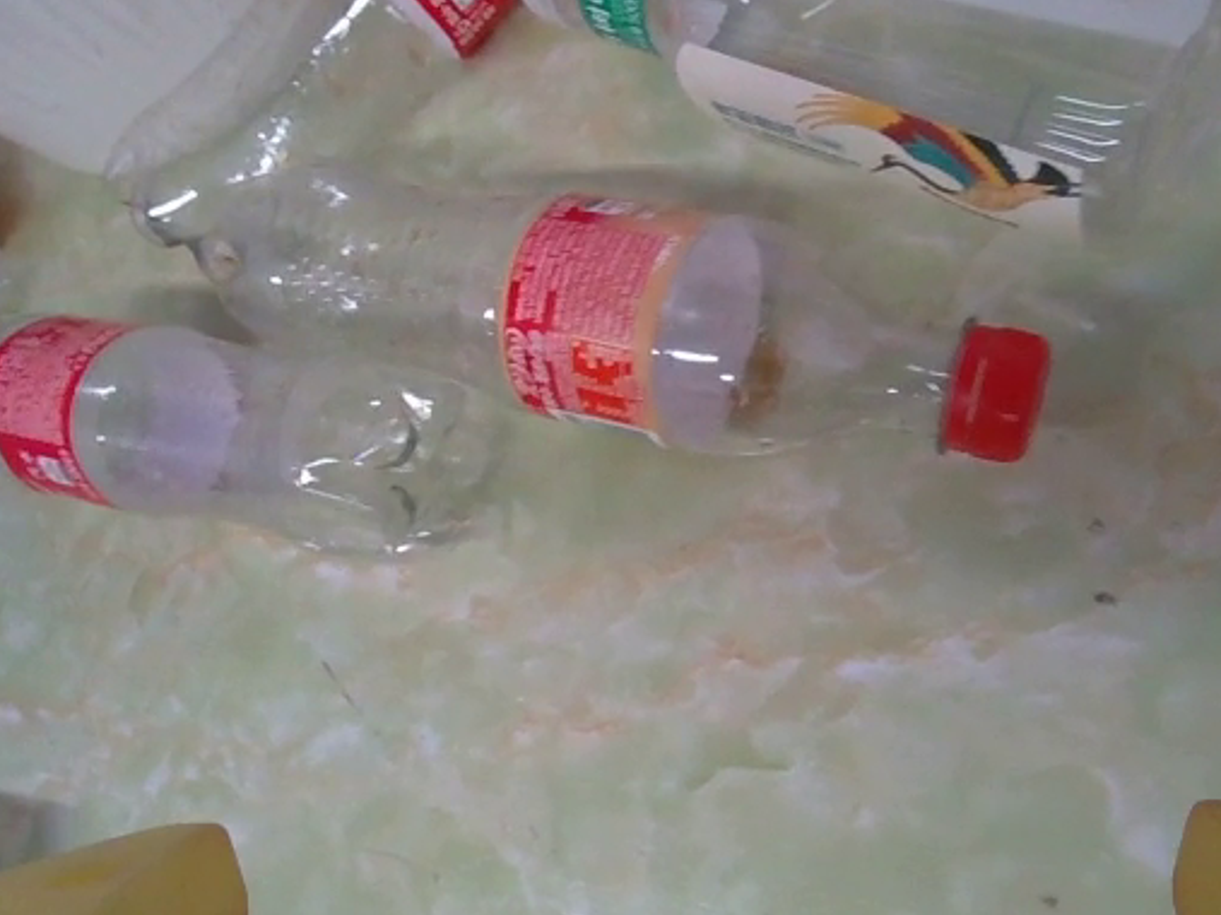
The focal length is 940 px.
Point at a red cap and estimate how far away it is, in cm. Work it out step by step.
Pixel: (988, 417)
Edge pixels: (980, 455), (1011, 329)
Span in the image = √((1011 − 980)² + (455 − 329)²) = 130 px
Real span ≈ 2.9 cm
Distance = focal length × real span ÷ span in the image = 940 × 2.9 ÷ 130 = 21.0 cm
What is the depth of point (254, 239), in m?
0.294
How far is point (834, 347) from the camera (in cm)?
22.7
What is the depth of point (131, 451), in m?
0.280
